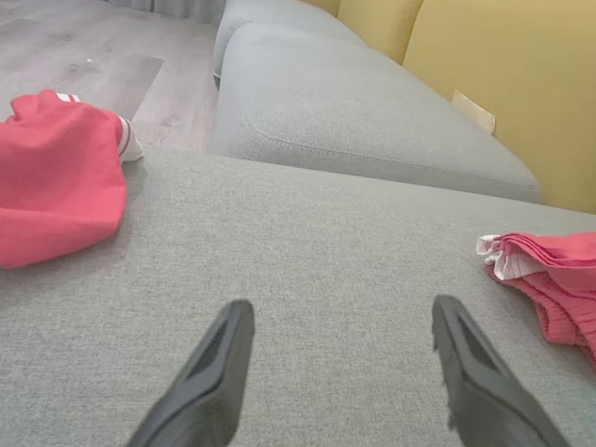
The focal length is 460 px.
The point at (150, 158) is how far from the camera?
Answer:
approximately 0.430 meters
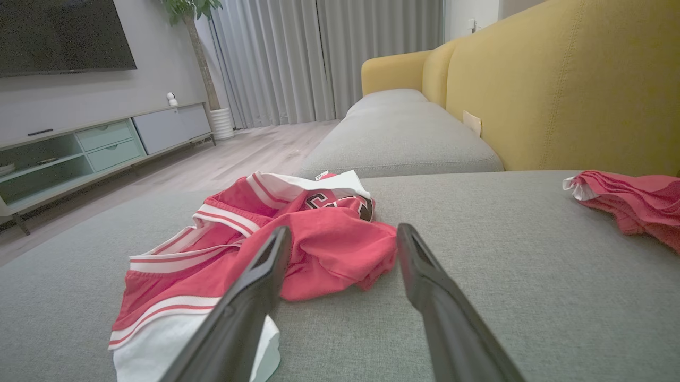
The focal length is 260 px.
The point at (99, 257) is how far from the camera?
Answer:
approximately 0.345 meters
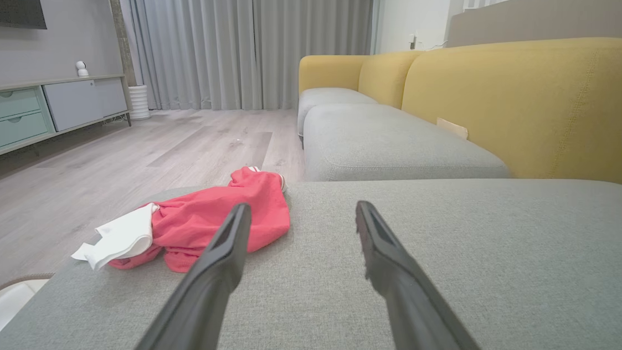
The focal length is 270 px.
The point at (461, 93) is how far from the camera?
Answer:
approximately 1.115 meters
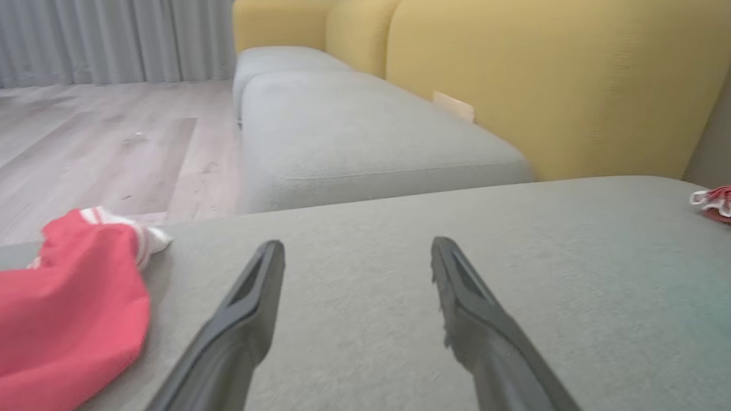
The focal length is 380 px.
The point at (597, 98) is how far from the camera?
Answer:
approximately 0.688 meters
